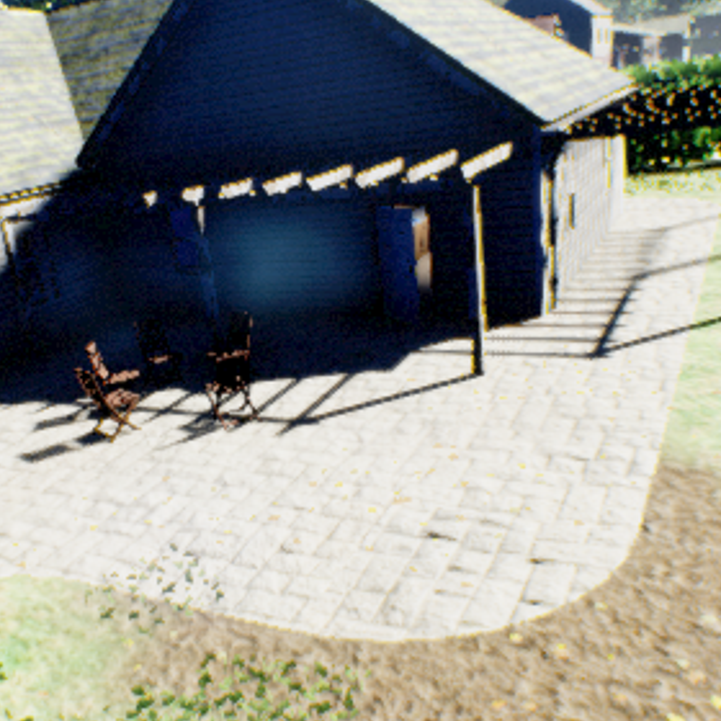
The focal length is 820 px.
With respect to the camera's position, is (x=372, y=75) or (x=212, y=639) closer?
(x=212, y=639)

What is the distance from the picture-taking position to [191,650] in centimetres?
715

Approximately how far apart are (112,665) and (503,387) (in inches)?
292

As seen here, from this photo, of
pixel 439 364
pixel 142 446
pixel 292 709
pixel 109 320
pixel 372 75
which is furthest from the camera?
pixel 109 320

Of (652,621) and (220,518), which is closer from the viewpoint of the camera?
(652,621)

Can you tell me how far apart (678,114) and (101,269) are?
1235 cm

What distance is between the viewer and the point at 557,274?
16912 millimetres

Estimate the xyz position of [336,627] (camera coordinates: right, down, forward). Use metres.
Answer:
(-0.26, 2.38, 7.36)

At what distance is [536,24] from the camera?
62381 mm

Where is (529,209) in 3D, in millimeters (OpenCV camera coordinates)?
(2844, -2659, 15349)

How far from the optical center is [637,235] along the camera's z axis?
21685 millimetres

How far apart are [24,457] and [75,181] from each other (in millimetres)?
8438

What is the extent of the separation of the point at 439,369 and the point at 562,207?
209 inches

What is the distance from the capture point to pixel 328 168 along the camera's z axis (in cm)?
1535

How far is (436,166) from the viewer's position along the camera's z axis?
13.4 metres

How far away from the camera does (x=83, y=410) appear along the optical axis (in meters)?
13.4

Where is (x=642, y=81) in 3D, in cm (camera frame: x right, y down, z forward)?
(2306, -2361, 7526)

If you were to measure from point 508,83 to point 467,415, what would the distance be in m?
6.62

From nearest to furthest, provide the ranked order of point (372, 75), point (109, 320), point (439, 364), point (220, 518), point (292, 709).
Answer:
point (292, 709) < point (220, 518) < point (439, 364) < point (372, 75) < point (109, 320)

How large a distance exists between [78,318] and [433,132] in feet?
29.2

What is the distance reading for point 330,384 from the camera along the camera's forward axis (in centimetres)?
1347

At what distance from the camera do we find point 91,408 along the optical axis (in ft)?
44.2
